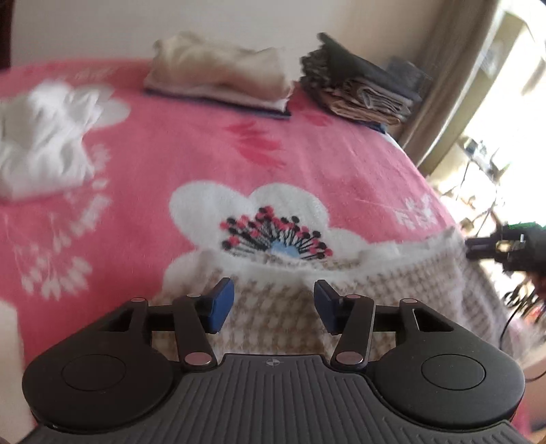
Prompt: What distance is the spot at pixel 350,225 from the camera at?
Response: 31.9 cm.

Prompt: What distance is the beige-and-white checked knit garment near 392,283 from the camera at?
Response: 20.6 cm.

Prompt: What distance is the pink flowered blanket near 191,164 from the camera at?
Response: 29.3 cm.

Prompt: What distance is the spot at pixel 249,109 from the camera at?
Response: 43.5 cm.

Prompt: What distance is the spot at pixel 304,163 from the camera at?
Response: 38.2 cm.

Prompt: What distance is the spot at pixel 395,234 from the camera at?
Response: 34.0 cm.

